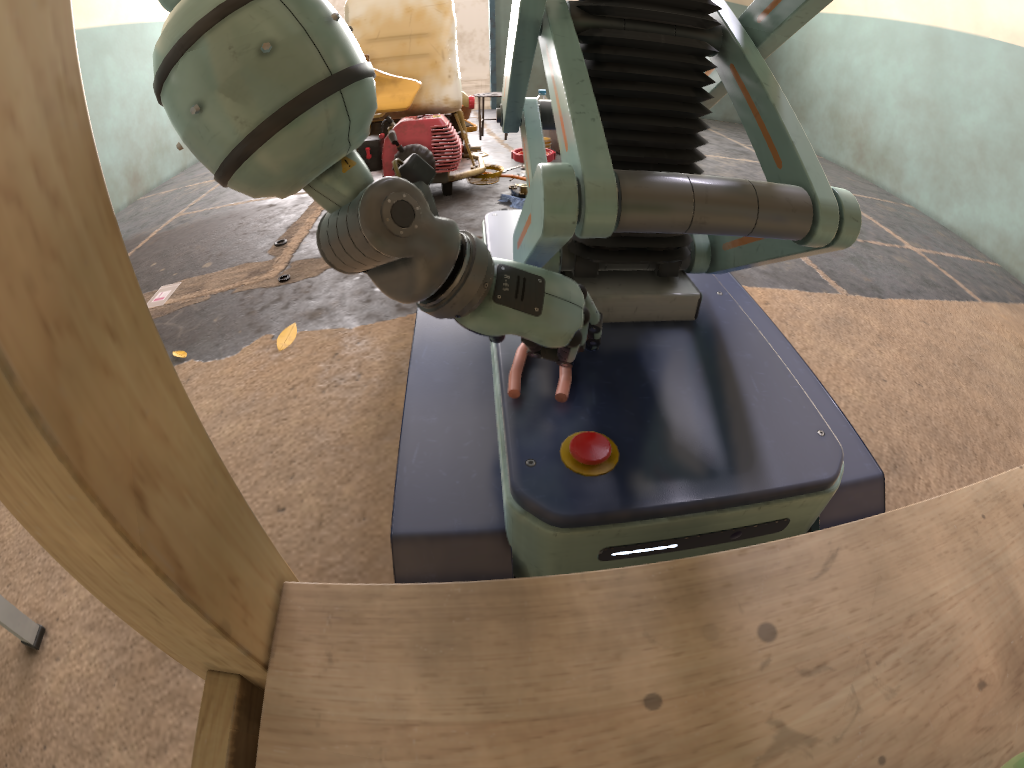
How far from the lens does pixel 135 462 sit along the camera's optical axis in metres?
0.13

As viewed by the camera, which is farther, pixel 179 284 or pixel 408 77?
pixel 408 77

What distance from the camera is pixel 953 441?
2.058ft

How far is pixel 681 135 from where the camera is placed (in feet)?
1.37

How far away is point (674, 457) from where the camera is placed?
38.0cm

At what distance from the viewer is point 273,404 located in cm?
72.7

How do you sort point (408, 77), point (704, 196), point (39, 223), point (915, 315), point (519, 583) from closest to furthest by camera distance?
point (39, 223) < point (519, 583) < point (704, 196) < point (915, 315) < point (408, 77)

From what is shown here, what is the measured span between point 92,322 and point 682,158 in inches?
18.83

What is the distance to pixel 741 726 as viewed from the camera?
17.5 centimetres

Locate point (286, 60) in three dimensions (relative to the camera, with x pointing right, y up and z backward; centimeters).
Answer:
(-11.2, 16.0, -18.7)

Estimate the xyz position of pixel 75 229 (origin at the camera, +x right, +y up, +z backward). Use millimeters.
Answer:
(-132, 47, -101)

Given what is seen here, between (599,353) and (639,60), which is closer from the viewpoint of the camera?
(639,60)

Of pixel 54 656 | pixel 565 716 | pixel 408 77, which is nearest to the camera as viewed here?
pixel 565 716

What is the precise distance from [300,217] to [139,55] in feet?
6.59

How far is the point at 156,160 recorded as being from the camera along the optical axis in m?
2.17

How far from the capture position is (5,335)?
2.98 inches

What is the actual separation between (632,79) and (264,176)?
1.099ft

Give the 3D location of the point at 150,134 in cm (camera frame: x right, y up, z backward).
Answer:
(-213.9, 147.6, -206.5)

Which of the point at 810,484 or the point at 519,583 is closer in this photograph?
the point at 519,583

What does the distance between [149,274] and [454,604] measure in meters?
1.50

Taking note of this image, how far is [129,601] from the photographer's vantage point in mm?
153

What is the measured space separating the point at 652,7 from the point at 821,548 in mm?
448

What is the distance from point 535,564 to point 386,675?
0.20 meters
